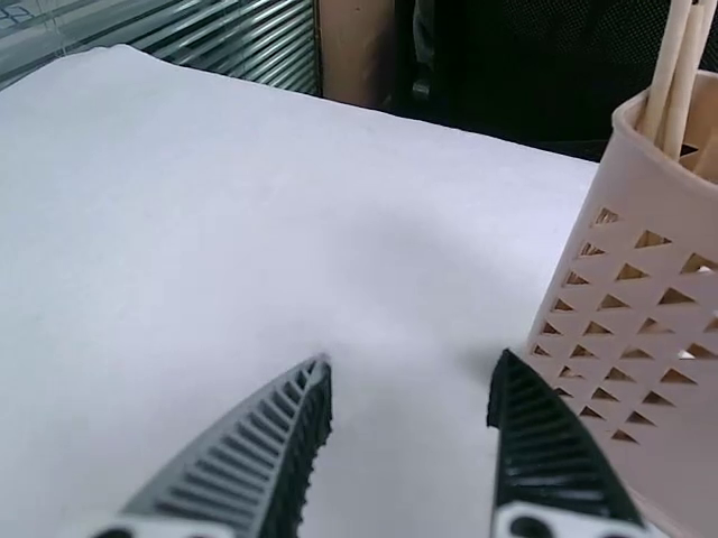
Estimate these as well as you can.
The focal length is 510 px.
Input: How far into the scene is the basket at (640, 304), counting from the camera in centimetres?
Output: 18.1 centimeters.
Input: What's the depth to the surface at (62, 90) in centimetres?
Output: 50.0 centimeters.
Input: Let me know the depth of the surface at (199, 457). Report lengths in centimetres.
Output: 9.1 centimeters.
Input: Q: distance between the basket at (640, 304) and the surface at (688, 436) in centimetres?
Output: 6.0 centimeters.
